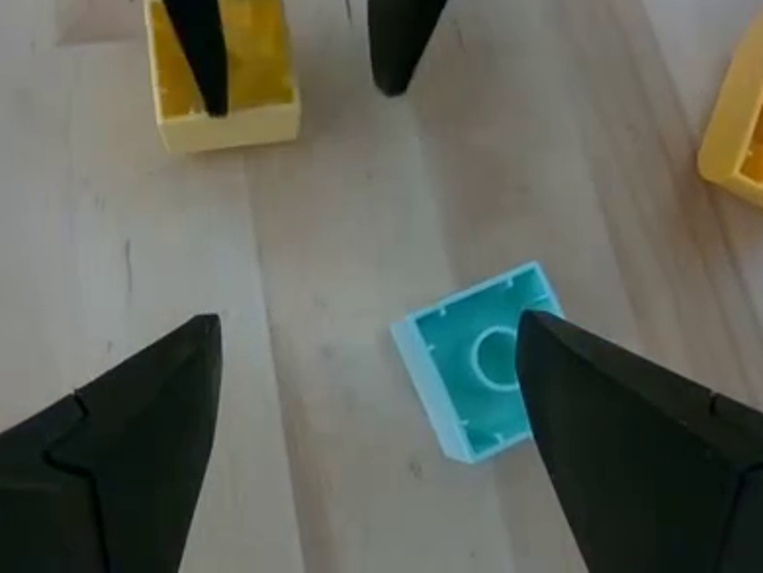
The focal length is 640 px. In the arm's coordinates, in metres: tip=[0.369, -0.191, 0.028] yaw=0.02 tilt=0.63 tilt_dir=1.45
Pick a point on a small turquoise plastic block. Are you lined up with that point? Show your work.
Small turquoise plastic block: pixel (480, 356)
Going straight down, the gripper lands at: (342, 356)
Error right in the image ~ 0.026 m
Error up in the image ~ -0.002 m
Image right, in the arm's axes = (cos(yaw), sin(yaw)) = (cos(0.02), sin(0.02)) = (1.000, 0.020)
Image up, in the arm's axes = (-sin(yaw), cos(yaw)) = (-0.020, 1.000)
Move = error right * image right + error up * image up = 0.026 * (1.000, 0.020) + (-0.002) * (-0.020, 1.000) = (0.026, -0.001) m
Target = tip + move = (0.369, -0.191) + (0.026, -0.001) = (0.395, -0.192) m
Distance to move = sqrt(0.026**2 + (-0.001)**2) = 0.026 m
Lined up (within 0.02 m)? 0.026 >= 0.02, so no
